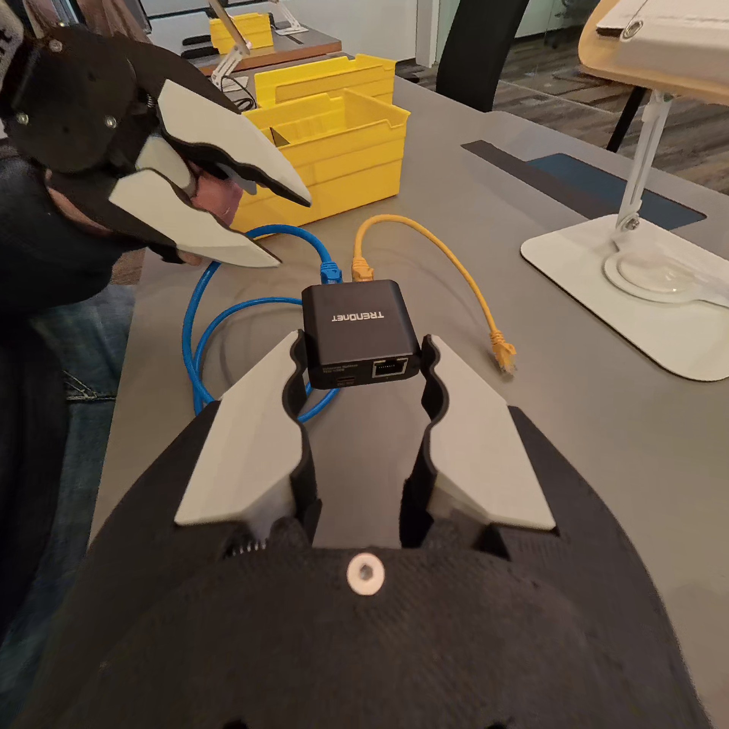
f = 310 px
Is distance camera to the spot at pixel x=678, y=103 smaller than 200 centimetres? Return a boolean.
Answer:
False
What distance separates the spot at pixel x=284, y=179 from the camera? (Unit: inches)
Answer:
6.8 inches.
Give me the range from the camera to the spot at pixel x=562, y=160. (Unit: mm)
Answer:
511 millimetres.
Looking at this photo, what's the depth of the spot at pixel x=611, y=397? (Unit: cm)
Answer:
24.1 centimetres.
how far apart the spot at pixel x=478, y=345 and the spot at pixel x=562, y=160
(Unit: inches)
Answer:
17.8 inches.
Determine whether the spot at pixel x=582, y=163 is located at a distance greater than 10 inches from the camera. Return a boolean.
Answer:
True
